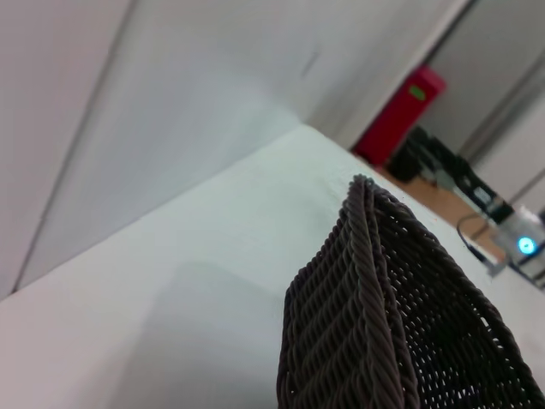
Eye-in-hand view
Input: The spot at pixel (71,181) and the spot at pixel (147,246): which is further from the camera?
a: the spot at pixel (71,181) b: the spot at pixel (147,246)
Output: b
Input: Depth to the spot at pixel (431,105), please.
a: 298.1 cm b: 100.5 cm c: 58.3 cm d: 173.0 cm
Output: a
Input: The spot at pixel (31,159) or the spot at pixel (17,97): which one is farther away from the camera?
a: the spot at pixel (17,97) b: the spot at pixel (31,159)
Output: b
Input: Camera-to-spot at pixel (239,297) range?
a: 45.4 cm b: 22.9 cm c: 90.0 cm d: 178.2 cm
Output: a
